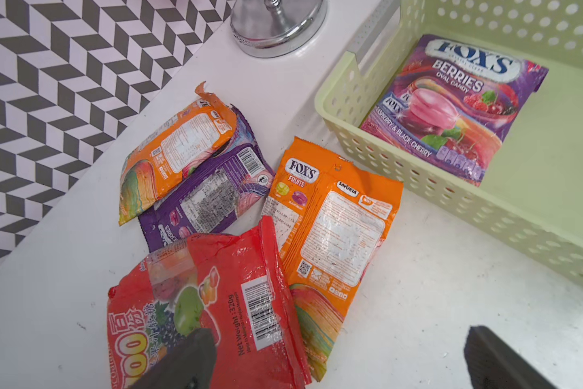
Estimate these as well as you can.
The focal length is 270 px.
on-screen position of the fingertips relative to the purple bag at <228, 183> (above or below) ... Below
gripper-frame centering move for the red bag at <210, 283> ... Left 9.8 cm / down 9.2 cm
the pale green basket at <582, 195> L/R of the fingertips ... Right
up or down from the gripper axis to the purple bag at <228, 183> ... Down
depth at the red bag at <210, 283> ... 23.3 cm
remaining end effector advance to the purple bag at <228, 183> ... 20.4 cm
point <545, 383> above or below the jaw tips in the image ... Below
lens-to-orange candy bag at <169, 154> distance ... 30.4 cm
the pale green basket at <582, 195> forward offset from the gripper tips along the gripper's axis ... 13.6 cm
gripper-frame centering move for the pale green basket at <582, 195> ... Right 21.7 cm / down 2.6 cm
